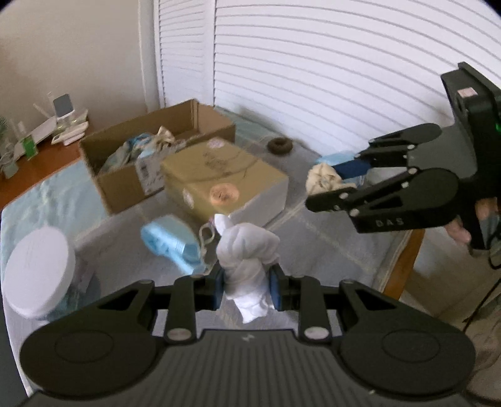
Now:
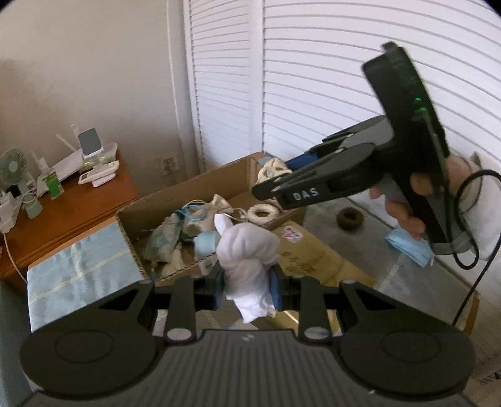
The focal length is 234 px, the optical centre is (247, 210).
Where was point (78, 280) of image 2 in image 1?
[43, 206]
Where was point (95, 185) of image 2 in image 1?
[65, 144]
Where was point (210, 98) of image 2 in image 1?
[173, 65]
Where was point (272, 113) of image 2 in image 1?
[221, 70]
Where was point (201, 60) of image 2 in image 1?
[167, 32]
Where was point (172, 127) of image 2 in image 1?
[139, 95]
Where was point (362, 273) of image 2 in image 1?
[274, 170]
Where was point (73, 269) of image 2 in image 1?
[40, 199]
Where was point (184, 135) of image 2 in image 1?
[149, 101]
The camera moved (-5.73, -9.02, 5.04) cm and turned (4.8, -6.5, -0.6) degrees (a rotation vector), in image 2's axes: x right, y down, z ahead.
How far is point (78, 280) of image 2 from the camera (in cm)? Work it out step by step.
Match in image 1: (43, 206)
Lens distortion: too large to triangulate
Estimated depth ≈ 26.9 cm
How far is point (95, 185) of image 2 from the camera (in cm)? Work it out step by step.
Match in image 1: (65, 144)
Lens distortion: too large to triangulate
Estimated depth ≈ 54.6 cm
